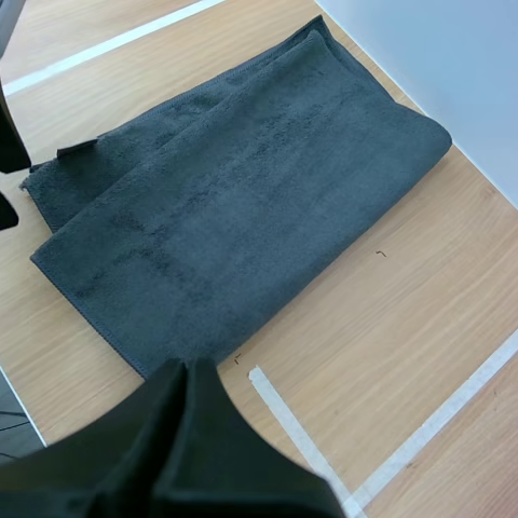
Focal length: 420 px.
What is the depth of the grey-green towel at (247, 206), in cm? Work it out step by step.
True size ≈ 21.0 cm
Opposite edges: (157, 107), (313, 277)
Size in pixels = √((313 − 157)² + (277 − 107)²) = 231 px
Depth = focal length × true size / size in pixels = 420 × 21.0 / 231 = 38.2 cm
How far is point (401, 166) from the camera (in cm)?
40.0
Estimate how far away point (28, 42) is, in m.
0.39
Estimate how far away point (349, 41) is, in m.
0.45
